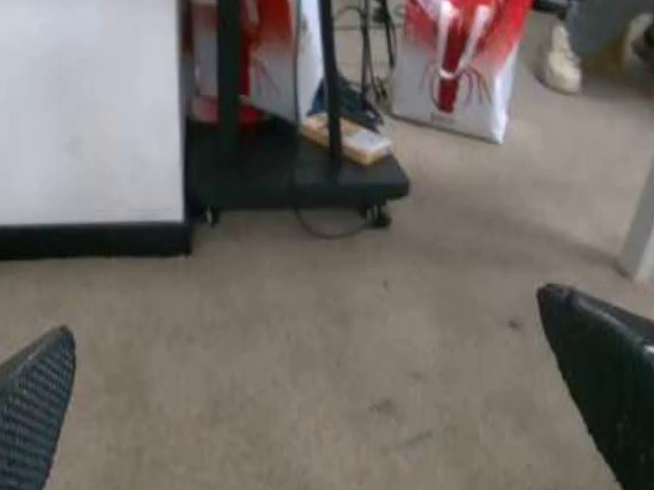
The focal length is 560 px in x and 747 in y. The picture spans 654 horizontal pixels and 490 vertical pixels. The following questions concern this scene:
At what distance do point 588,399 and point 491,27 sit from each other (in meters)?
1.401

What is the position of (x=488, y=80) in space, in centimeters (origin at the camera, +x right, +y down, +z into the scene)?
(39.2, -30.0, 144.0)

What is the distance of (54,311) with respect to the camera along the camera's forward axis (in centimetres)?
80.1

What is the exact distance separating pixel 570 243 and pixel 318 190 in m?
0.498

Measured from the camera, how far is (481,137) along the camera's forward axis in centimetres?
151.5

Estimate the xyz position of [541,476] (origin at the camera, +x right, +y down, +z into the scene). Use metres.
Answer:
(0.253, 0.208, 0.687)

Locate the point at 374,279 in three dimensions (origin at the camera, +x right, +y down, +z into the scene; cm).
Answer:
(8.0, 4.6, 96.4)

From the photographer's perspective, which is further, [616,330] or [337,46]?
[337,46]

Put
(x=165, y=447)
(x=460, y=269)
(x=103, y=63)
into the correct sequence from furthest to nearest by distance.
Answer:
(x=460, y=269) → (x=103, y=63) → (x=165, y=447)

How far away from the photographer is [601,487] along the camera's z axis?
687mm

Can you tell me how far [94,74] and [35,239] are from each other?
23.6 centimetres

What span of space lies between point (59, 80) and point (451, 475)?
68.7cm

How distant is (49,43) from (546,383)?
802 mm

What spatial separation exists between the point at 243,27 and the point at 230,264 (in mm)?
355

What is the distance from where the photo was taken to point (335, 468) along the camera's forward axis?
2.142ft

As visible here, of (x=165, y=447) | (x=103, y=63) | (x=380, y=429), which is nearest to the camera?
(x=165, y=447)

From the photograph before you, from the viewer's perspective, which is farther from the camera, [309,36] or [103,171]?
[309,36]

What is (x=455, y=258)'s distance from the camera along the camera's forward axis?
104.8 centimetres

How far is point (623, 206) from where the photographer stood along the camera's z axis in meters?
1.294

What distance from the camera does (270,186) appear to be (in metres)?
1.014

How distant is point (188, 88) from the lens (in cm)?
108.7

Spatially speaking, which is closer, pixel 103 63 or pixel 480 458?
pixel 480 458

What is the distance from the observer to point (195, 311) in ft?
2.763
